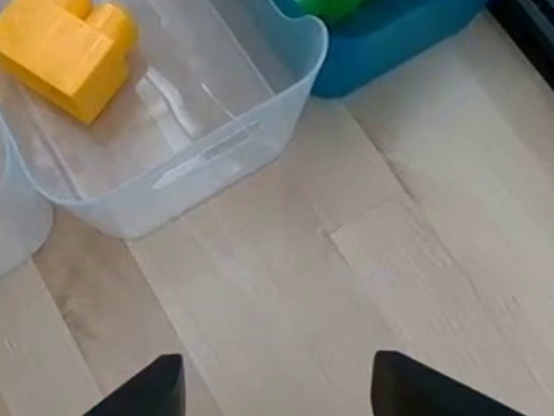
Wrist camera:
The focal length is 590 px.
Hey, can you tell me if the yellow block at (59, 42) is narrower than 3 cm?
=> nope
State which way the yellow block at (59, 42) must move sideways for it to be horizontally centred in the photo.
=> right
